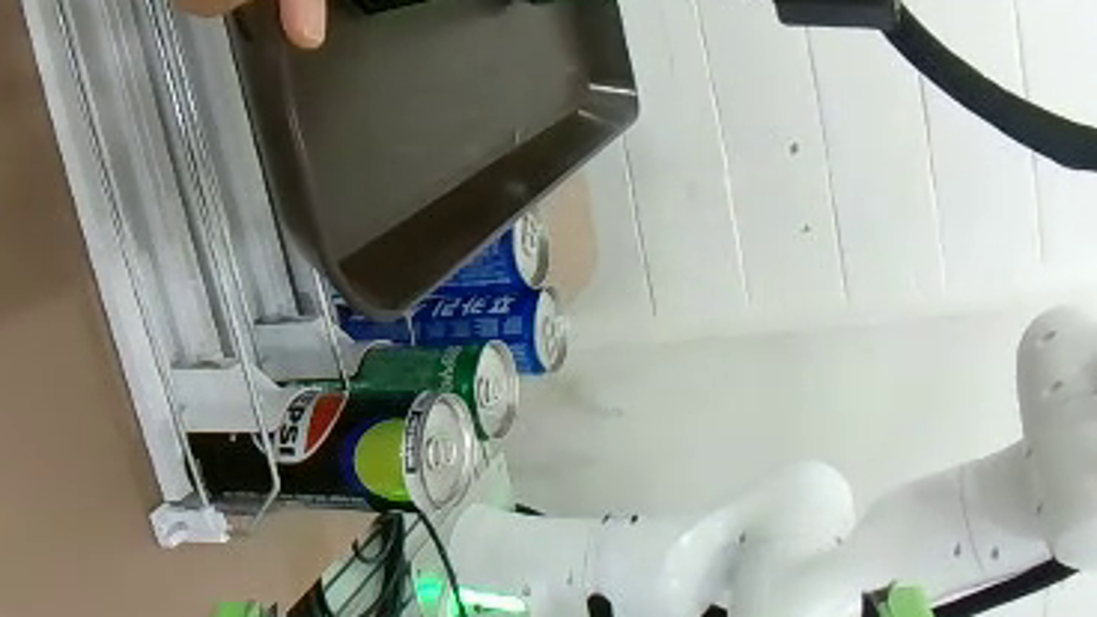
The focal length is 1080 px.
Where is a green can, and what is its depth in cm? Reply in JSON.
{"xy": [475, 371], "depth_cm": 52.2}
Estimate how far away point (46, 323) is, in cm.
46.8
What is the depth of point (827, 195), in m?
1.837
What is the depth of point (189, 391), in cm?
51.8
